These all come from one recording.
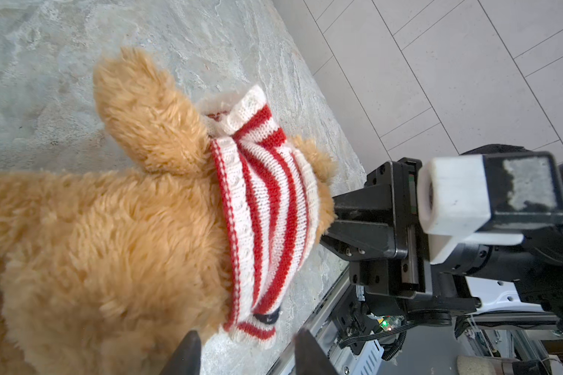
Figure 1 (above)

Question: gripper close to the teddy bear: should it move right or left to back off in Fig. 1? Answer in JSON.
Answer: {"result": "right"}

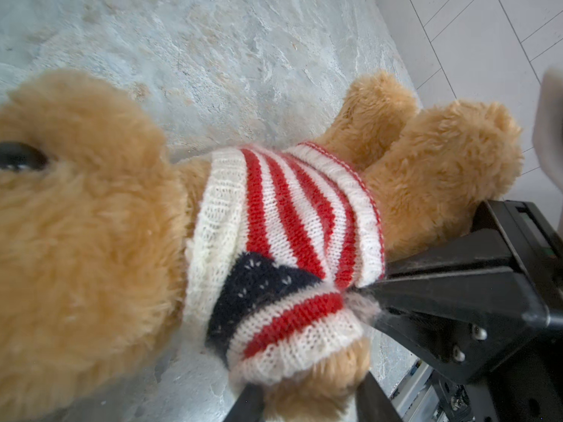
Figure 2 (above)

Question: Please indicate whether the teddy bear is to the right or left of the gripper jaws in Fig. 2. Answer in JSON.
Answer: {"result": "left"}

